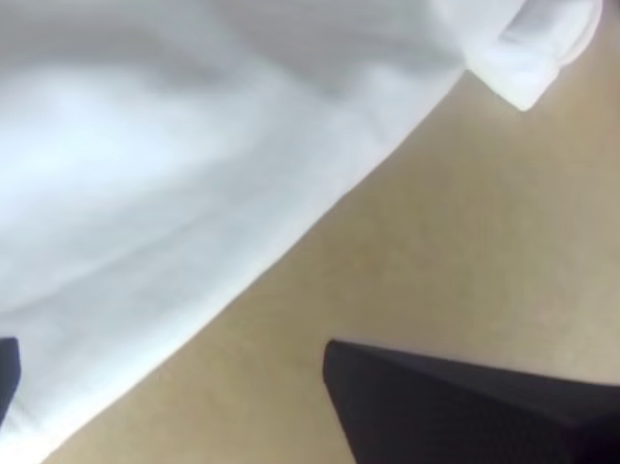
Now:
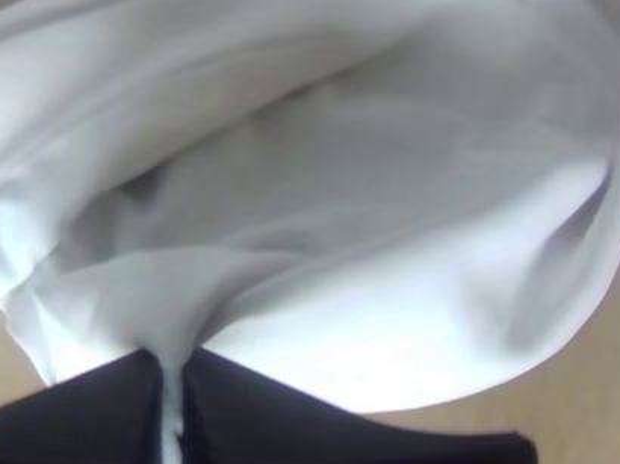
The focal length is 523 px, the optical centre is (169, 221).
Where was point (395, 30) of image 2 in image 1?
out of view
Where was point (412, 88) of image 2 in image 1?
out of view
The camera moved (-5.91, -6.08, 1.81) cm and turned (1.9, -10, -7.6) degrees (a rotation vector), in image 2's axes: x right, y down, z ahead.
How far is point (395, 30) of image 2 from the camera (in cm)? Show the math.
In image 1: out of view, so can't triangulate
Estimated depth ~ 21.9 cm
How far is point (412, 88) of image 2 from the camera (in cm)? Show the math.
In image 1: out of view, so can't triangulate
Estimated depth ~ 21.2 cm
